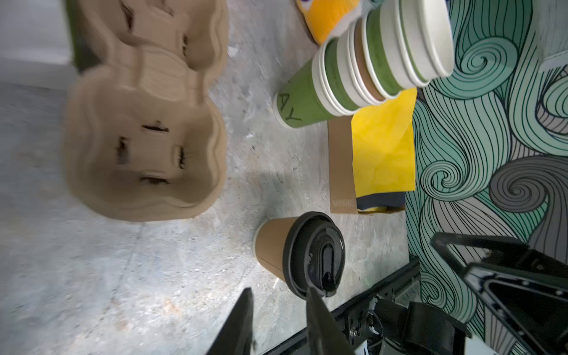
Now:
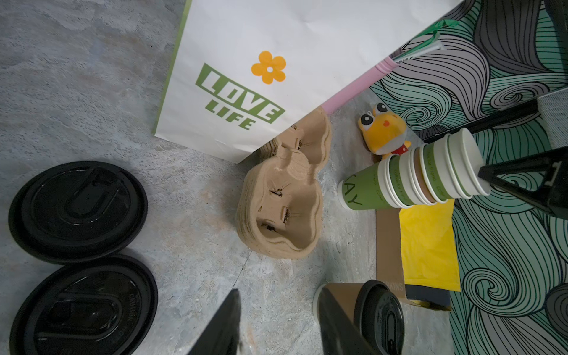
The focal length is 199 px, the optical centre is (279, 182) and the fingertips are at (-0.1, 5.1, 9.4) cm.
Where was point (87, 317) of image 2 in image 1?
out of view
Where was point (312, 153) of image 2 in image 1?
[201, 52]
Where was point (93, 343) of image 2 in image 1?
out of view
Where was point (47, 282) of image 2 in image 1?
out of view
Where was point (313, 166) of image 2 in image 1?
[200, 74]
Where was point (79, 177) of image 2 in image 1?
out of view
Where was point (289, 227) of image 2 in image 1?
[187, 172]
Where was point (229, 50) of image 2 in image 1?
out of view
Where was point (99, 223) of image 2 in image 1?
out of view
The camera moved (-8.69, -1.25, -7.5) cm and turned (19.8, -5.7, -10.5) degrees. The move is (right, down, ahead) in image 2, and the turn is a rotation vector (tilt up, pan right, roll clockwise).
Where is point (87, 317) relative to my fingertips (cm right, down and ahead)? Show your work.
In image 1: out of view, so can't triangulate
Estimated depth ~ 15.5 cm
Right of the camera ~ -15.0 cm
Down from the camera ~ 9.8 cm
Offset = (right, down, depth) - fingertips = (-15.0, 9.8, 15.5) - (-0.1, 5.1, 9.4) = (-14.9, 4.7, 6.1) cm
If I closed now, would that point be between the fingertips? no
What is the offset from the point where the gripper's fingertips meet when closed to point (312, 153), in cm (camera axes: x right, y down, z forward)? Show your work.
In image 1: (201, 52)
Lens distortion: small
Corrected for the turn = (201, 52) rotated by (-19.8, 5.7, 10.5) degrees = (247, 129)
Shift in x = 247 - 312 = -65 px
Pixels from centre = 247 - 279 = -32 px
Depth = (focal length * move right - pixels from centre * move ahead) / shift = (199 * (-8.69) - (-32) * (-7.5)) / (-65) = (-1729.31 - 240) / (-65) = -1969.31 / (-65) = 30.3 cm
Right of the camera ~ 5.0 cm
Down from the camera ~ -4.1 cm
Offset = (right, down, depth) - fingertips = (5.0, -4.1, 30.3) - (-0.1, 5.1, 9.4) = (5.1, -9.2, 20.9) cm
If I closed now, would that point be between the fingertips? no
